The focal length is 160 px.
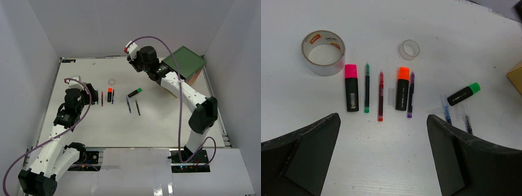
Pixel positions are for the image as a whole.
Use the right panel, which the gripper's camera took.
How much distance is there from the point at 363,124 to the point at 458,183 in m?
0.274

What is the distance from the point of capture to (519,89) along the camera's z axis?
482 mm

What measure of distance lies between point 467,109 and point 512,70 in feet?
0.672

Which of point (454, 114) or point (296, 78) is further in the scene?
point (454, 114)

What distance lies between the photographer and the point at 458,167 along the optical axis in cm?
8.3

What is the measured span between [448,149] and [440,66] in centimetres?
37.3

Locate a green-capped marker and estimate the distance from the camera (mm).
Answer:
[463, 93], 413 mm

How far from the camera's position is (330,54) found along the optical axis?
364 millimetres

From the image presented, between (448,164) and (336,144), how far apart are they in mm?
267

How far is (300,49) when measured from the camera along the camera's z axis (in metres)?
0.351

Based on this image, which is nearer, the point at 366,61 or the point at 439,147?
the point at 439,147

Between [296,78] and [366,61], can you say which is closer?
[296,78]

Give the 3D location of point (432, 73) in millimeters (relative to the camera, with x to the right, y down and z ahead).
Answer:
(116, -68, 422)

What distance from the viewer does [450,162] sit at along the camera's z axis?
9.4 cm

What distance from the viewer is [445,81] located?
0.427 m

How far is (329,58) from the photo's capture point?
1.185 ft

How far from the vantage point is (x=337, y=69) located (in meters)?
0.342

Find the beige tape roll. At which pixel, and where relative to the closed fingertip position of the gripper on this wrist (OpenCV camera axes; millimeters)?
(323, 53), offset (-142, -120, 211)

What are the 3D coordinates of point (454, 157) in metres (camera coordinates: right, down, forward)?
(0.037, 0.032, 0.088)
